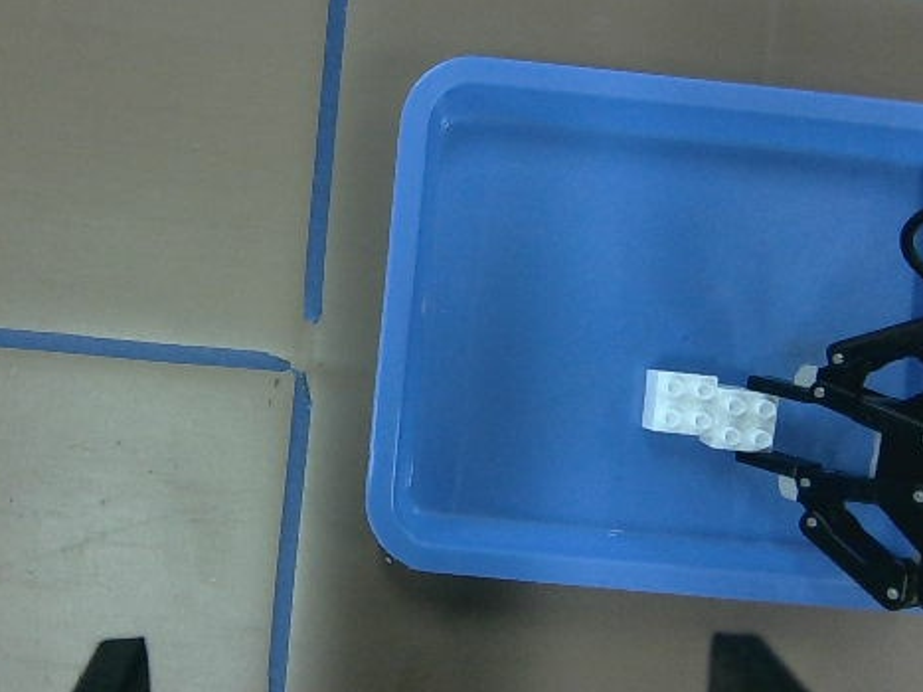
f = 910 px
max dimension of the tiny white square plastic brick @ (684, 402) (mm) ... 69
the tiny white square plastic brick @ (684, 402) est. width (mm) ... 37
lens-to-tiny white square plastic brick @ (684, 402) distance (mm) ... 484
